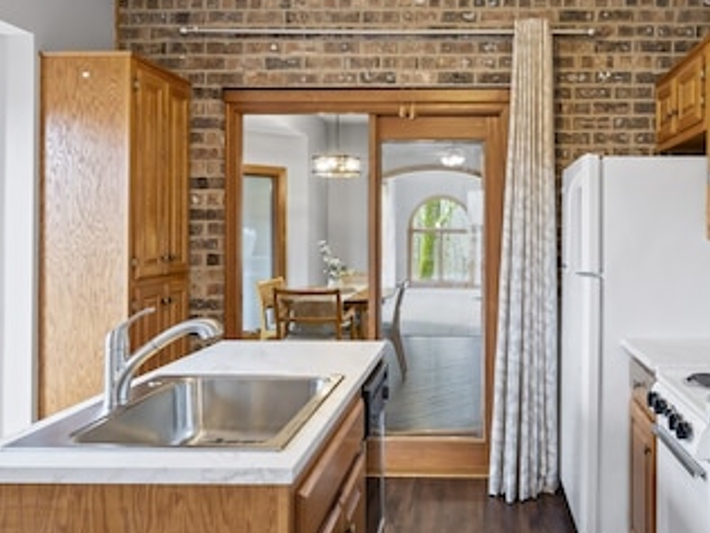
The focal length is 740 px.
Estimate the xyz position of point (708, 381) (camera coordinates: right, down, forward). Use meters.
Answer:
(1.07, 0.35, 2.12)

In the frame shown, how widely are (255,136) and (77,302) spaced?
1.48 metres

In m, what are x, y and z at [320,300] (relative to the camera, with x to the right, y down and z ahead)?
(-0.18, 0.19, 4.25)

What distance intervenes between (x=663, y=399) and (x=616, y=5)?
2263 mm

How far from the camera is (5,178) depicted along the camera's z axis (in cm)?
338

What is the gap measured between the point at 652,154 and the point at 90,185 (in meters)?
2.63

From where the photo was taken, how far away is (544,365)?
357 centimetres

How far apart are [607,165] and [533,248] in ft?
2.49

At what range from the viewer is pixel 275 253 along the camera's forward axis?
15.9 feet

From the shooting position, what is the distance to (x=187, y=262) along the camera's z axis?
400cm

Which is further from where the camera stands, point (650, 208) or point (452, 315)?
point (452, 315)

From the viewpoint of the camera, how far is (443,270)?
4027 mm

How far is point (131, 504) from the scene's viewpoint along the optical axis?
1499 mm

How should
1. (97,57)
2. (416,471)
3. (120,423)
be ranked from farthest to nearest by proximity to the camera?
(416,471)
(97,57)
(120,423)

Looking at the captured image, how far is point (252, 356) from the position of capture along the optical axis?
260 cm

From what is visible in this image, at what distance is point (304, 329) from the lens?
14.2 ft

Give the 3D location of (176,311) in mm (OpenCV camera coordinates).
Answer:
(-855, 215, 3834)

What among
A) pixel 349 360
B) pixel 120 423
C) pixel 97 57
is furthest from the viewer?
pixel 97 57

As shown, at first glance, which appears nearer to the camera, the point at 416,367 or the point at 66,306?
the point at 66,306

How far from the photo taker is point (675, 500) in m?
2.16

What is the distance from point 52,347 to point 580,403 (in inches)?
88.9

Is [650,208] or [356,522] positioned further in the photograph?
[650,208]

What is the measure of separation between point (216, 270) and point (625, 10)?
2520 mm
